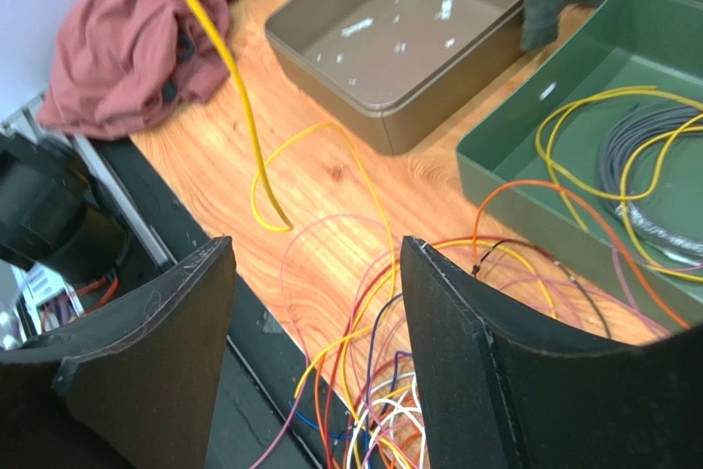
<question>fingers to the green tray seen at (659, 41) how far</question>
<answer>Distance from the claw tips to the green tray seen at (659, 41) is estimated at 353 mm.</answer>
